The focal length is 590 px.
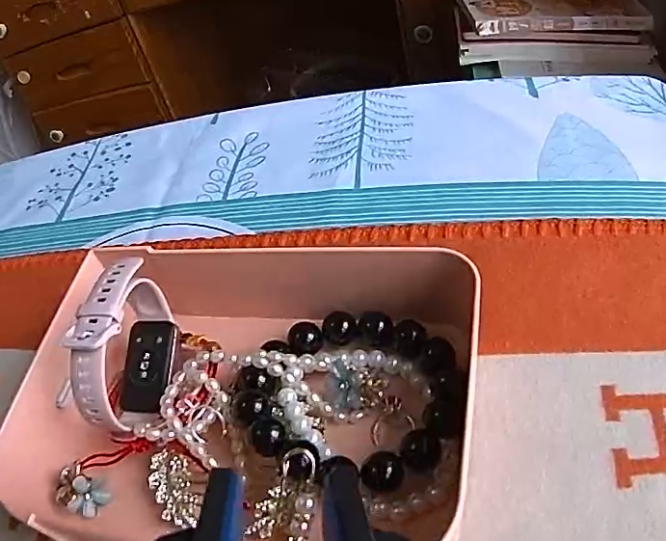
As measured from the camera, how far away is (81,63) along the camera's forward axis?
1.085 meters

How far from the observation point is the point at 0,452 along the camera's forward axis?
0.196m

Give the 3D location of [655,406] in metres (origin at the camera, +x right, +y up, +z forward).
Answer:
(0.131, -0.051, 0.207)

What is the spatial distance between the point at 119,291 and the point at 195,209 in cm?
13.9

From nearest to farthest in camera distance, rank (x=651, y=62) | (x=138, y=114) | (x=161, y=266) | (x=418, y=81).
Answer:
(x=161, y=266)
(x=651, y=62)
(x=418, y=81)
(x=138, y=114)

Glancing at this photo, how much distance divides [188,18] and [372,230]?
1.080 metres

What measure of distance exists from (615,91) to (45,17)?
1063mm

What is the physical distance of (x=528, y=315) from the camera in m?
0.249

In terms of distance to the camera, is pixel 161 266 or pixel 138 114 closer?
pixel 161 266

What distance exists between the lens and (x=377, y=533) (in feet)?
0.317

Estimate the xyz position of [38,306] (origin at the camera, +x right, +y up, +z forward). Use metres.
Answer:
(-0.175, -0.019, 0.320)

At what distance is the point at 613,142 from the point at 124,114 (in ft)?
3.553

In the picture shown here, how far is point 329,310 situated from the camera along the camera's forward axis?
26.0 centimetres

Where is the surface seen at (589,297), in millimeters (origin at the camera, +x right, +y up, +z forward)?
(116, -10, 249)

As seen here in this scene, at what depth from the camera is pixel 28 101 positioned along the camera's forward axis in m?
1.164

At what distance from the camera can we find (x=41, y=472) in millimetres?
216

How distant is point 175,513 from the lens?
207mm

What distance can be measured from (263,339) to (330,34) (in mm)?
1231

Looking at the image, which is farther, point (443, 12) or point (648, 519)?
point (443, 12)

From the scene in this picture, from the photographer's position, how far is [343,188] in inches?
13.21

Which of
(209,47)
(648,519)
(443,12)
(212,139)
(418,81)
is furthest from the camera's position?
(209,47)

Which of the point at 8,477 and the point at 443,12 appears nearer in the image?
the point at 8,477

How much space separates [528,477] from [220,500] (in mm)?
141
